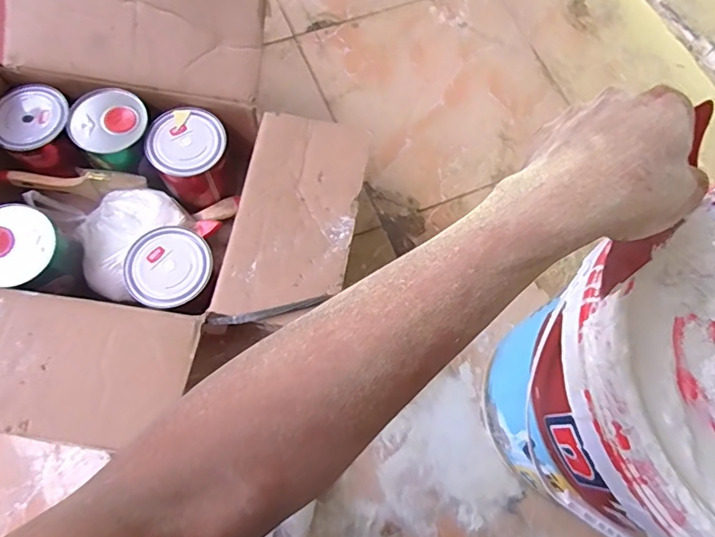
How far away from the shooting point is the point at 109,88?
2.185 feet

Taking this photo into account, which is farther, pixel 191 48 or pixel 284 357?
pixel 191 48

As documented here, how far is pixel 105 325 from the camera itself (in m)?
0.54

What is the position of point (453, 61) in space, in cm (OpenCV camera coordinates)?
(17.4, -37.6, 89.4)

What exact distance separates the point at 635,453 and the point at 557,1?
91.3cm

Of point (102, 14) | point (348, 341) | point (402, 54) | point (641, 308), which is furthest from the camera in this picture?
point (402, 54)

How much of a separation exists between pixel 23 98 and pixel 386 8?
0.63 m

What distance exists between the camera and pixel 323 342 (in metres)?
0.24

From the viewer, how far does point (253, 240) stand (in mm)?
587

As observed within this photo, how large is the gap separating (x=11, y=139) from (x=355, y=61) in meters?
0.55

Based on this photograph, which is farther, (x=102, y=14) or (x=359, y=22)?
(x=359, y=22)

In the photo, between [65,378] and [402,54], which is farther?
[402,54]

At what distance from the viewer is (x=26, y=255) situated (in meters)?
0.58

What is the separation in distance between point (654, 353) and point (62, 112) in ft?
2.47

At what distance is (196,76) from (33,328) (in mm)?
370

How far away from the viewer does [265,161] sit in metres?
0.63

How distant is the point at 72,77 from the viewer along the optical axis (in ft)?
2.22

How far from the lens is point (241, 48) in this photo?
2.088 feet

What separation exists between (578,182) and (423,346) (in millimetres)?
109

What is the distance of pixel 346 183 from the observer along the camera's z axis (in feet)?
2.03

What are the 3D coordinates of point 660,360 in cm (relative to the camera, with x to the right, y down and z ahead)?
(21.8, 6.6, 35.9)

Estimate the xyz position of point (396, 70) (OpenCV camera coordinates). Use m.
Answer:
(0.070, -0.354, 0.879)

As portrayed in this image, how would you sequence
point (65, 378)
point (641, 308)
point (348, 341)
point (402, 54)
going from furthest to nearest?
1. point (402, 54)
2. point (65, 378)
3. point (641, 308)
4. point (348, 341)
